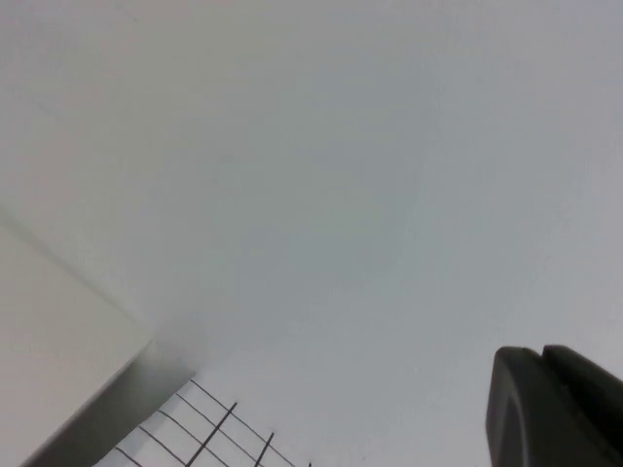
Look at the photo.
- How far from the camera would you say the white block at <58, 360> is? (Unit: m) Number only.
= 0.490
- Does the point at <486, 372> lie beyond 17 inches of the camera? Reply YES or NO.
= YES
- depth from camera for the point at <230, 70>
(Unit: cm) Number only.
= 48.3
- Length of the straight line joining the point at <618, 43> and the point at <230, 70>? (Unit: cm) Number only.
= 29.3
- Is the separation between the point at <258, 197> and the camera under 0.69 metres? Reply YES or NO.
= YES
